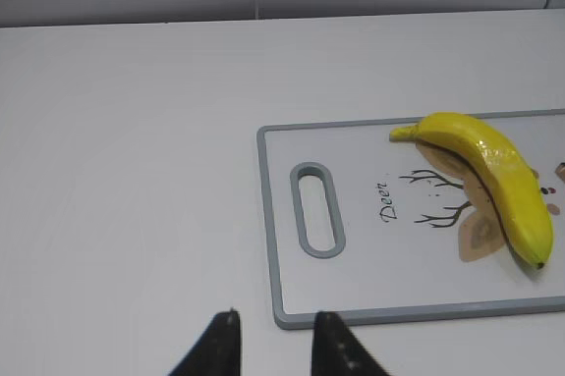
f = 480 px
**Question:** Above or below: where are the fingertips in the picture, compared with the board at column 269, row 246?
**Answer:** below

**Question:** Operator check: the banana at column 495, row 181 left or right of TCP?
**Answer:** right

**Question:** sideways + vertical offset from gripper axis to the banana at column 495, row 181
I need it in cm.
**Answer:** right: 19.6 centimeters, down: 4.3 centimeters

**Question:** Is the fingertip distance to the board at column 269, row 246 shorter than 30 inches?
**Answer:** yes

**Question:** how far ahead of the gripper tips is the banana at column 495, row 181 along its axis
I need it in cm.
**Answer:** 31.1 centimeters

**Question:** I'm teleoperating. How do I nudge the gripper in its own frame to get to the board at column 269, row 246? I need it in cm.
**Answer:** left: 0.2 centimeters, down: 9.4 centimeters, forward: 28.0 centimeters

